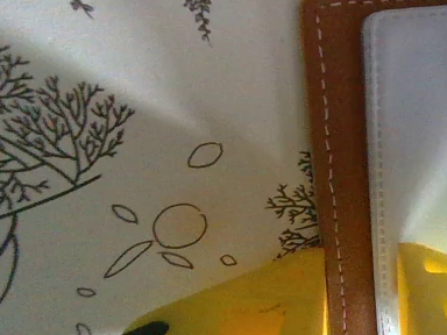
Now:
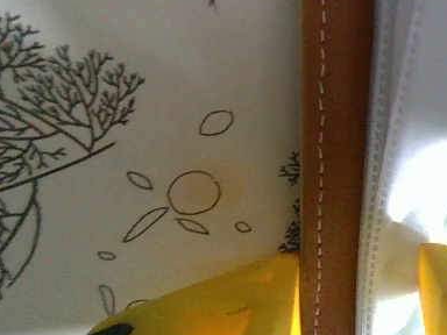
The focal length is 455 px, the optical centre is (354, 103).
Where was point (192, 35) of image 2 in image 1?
[184, 68]
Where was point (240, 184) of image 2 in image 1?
[227, 216]
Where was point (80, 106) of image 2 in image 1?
[67, 138]
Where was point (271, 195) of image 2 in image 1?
[258, 228]
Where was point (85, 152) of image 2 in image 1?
[69, 185]
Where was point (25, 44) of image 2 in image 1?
[13, 75]
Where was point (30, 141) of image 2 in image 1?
[13, 173]
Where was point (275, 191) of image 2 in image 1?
[261, 223]
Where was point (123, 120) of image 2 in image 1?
[111, 152]
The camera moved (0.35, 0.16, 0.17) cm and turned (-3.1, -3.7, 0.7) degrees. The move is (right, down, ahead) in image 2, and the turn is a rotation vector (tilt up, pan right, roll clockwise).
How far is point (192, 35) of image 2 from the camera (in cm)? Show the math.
In image 1: (184, 68)
Lens distortion: small
With the camera's turn undone = (184, 68) rotated by (3.1, 3.7, -0.7) degrees = (215, 46)
Disparity in x = 215 - 192 = 23 px
Pixels from centre = 215 - 354 = -139 px
Depth = (focal length * move right - pixels from centre * move ahead) / disparity = (455 * 0.35 - (-139) * 0.17) / 23 = (159.25 - (-23.63)) / 23 = 182.88 / 23 = 8.0 cm
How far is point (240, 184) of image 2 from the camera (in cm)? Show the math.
In image 1: (227, 216)
Lens distortion: small
With the camera's turn undone = (227, 216) rotated by (3.1, 3.7, -0.7) degrees = (261, 190)
Disparity in x = 261 - 240 = 21 px
Pixels from centre = 261 - 354 = -93 px
Depth = (focal length * move right - pixels from centre * move ahead) / disparity = (455 * 0.35 - (-93) * 0.17) / 21 = (159.25 - (-15.81)) / 21 = 175.06 / 21 = 8.3 cm
